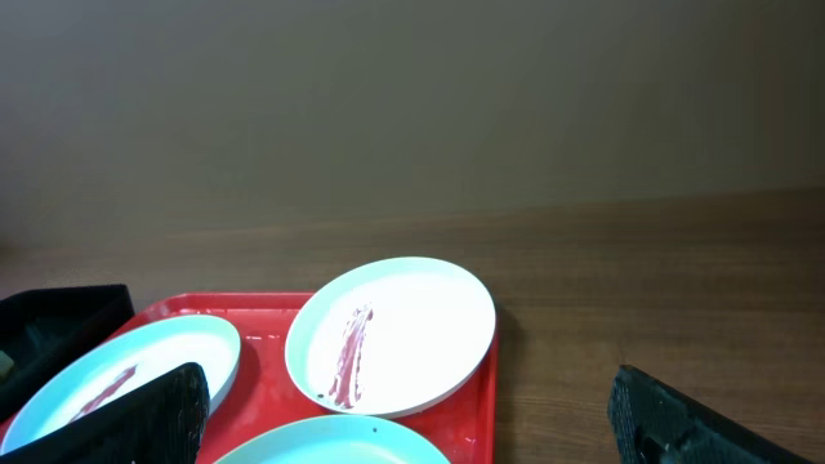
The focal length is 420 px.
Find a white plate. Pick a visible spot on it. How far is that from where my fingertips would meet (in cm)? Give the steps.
Where the fingertips would meet: at (407, 384), depth ≈ 9.5 cm
White plate: at (391, 335), depth ≈ 37.8 cm
Forward = object depth - fingertip depth = 37.8 - 9.5 = 28.3 cm
Right of the fingertips ≈ -1.5 cm
Down from the fingertips ≈ 6.0 cm
Distance = √(forward² + right² + down²) = √(28.3² + (-1.5)² + 6.0²) = 29.0 cm
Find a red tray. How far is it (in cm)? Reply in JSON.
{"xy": [264, 404], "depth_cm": 34.2}
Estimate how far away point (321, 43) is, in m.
0.557
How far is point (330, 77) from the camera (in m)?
0.576
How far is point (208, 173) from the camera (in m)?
0.680
